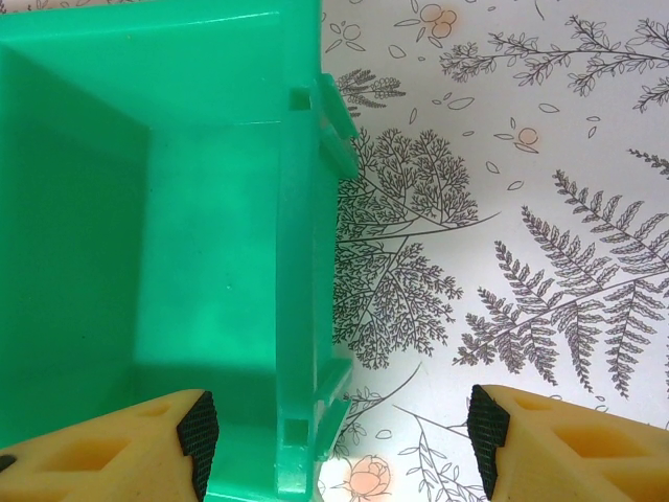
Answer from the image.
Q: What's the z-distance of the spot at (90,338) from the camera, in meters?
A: 0.173 meters.
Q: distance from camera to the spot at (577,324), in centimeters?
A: 16.3 centimeters.
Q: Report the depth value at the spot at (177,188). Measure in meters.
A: 0.203 meters.
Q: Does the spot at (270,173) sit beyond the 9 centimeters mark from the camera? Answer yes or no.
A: Yes.
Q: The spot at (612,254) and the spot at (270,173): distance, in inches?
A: 5.9 inches.
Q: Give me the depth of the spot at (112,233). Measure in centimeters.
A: 17.9 centimeters.
